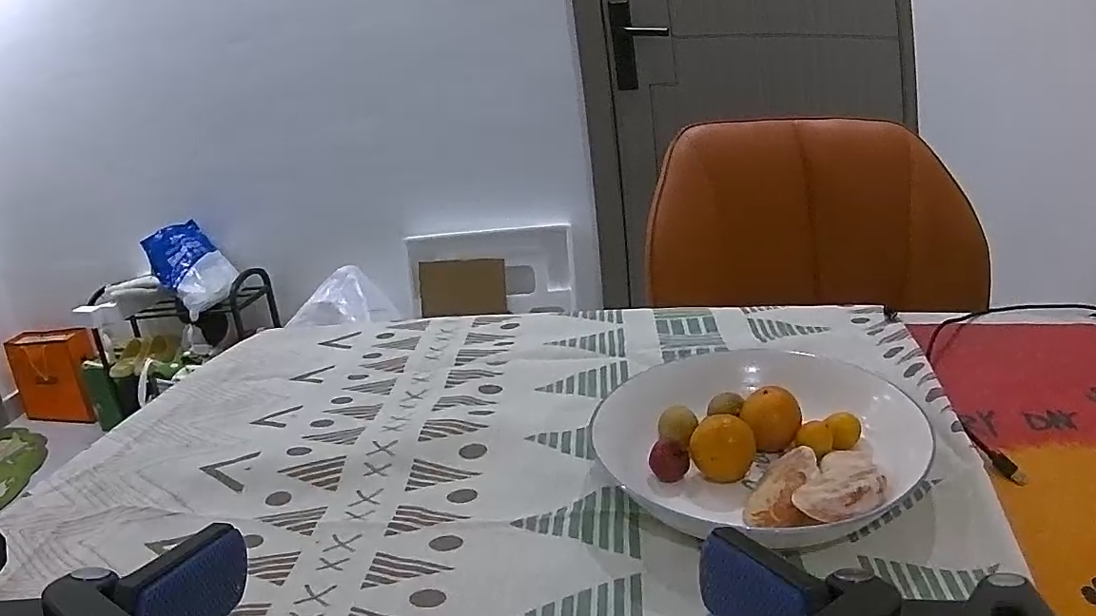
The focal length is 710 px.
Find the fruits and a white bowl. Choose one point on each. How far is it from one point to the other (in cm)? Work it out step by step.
Fruits: at (735, 442), depth ≈ 38.4 cm
White bowl: at (897, 399), depth ≈ 38.8 cm
Difference in the image plane ≈ 11.9 cm
Depth difference = 38.8 − 38.4 = 0.4 cm
Total distance = √(difference in the image plane² + depth difference²) = √(11.9² + 0.4²) = 11.9 cm
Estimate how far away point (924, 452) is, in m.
0.332
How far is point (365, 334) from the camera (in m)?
0.731
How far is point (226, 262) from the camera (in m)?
2.107
